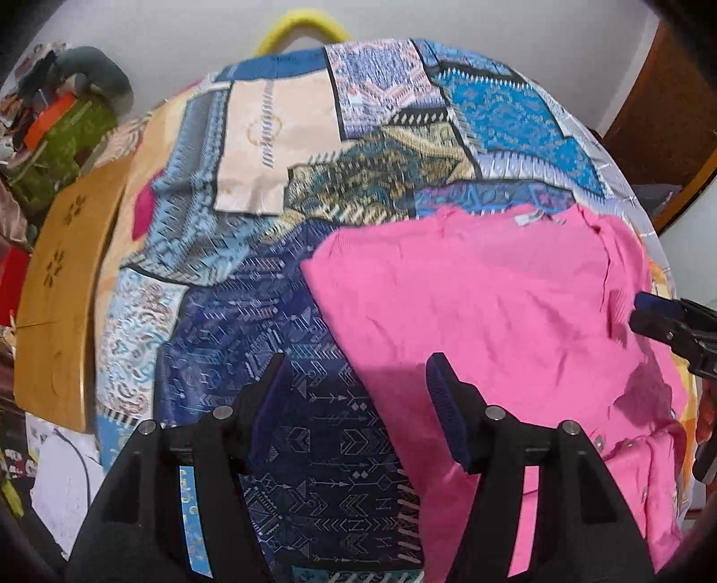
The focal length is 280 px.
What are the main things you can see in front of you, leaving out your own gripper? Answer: Pink garment, patchwork bedspread, yellow curved tube, wooden panel, pile of clutter
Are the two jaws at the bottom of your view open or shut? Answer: The two jaws are open, with a gap between them.
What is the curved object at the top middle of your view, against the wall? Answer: A yellow curved tube
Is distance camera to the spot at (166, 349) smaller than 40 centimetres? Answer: yes
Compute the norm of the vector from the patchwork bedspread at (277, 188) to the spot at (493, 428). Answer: The estimated distance from the spot at (493, 428) to the patchwork bedspread at (277, 188) is 32.5 centimetres.
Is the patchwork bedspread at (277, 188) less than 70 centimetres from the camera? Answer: yes
